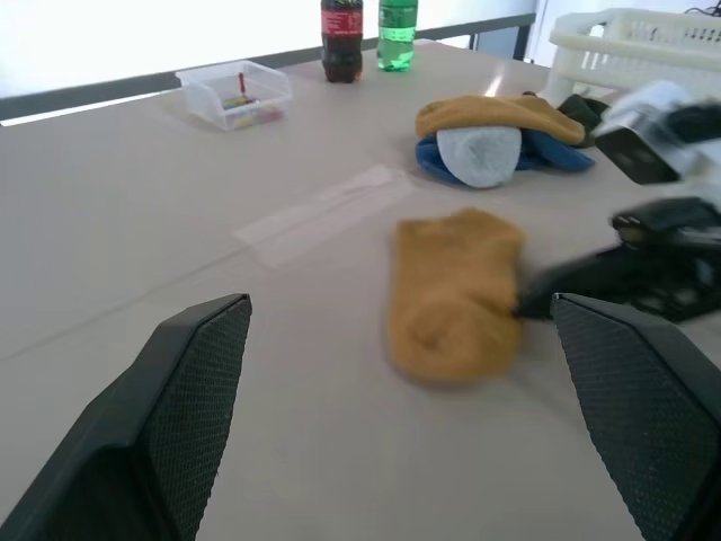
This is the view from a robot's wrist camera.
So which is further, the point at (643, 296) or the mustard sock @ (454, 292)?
the mustard sock @ (454, 292)

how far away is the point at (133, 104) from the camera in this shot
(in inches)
23.0 inches

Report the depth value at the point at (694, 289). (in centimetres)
20.7 centimetres

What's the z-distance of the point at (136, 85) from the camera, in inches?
27.5 inches

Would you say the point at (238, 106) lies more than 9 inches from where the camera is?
yep

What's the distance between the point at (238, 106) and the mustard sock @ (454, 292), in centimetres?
40.1 centimetres

